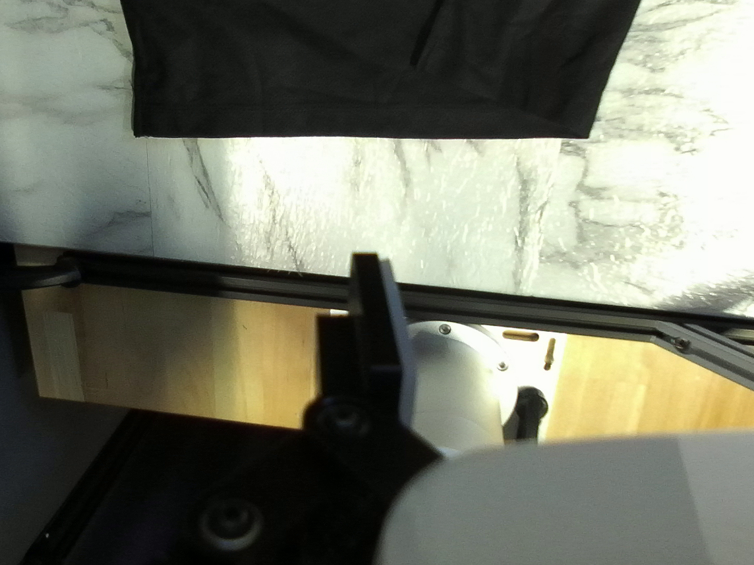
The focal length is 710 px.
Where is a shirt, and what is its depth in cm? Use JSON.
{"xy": [366, 38], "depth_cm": 49.3}
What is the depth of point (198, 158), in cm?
55.8
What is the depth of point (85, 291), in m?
0.640
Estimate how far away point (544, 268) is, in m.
0.540
